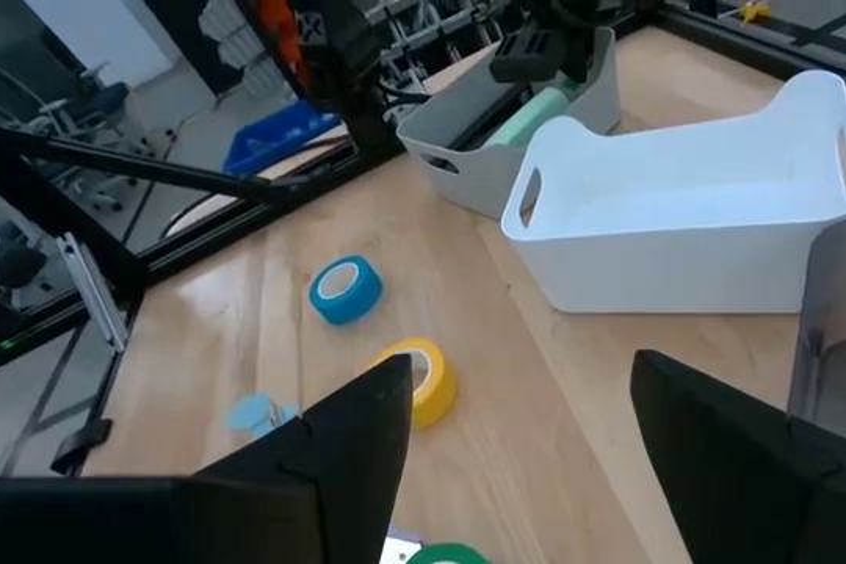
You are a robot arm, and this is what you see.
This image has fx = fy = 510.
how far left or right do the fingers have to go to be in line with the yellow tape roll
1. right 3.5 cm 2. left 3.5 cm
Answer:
2
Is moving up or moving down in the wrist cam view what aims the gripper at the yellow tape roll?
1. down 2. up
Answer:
1
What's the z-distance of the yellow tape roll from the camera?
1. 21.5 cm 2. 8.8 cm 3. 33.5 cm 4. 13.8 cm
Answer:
3
